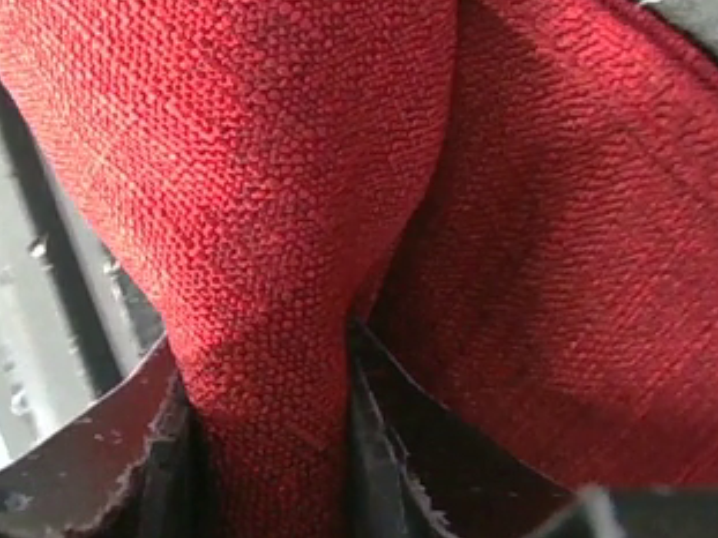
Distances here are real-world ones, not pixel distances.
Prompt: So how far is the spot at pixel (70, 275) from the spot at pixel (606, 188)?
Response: Approximately 19.7 centimeters.

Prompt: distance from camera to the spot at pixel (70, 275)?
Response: Approximately 26.2 centimeters.

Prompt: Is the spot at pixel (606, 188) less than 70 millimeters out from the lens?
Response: Nope.

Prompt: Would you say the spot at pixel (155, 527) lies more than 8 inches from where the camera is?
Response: Nope.

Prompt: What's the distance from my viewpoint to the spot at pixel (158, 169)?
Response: Approximately 9.4 centimeters.

